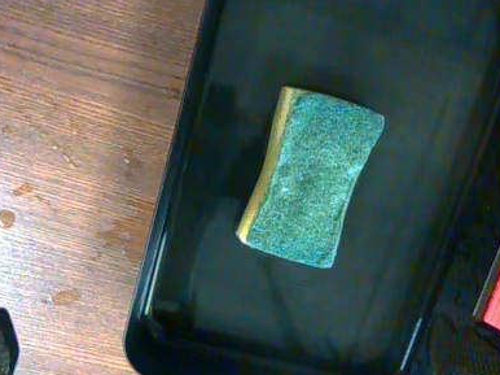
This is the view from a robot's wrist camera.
The alignment correction needed for the black tray at <433, 38> in the end effector's frame is one hundred twenty-three millimetres to the right and thirty-nine millimetres up.
The distance from the camera to the black tray at <433, 38> comes out to two hundred forty-seven millimetres.
Taken left-right from the claw, the green sponge at <325, 130> is located fifty-five millimetres to the right.
The green sponge at <325, 130> has a depth from the camera of two hundred thirty-one millimetres.
